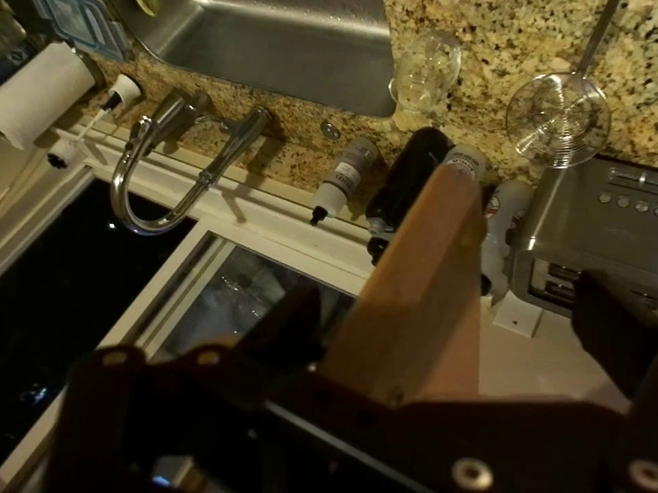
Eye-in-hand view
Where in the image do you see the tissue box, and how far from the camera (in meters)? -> can't see any tissue box
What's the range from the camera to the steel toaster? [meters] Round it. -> 0.65 metres
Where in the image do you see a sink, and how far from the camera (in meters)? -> 290,55, 1.17 metres
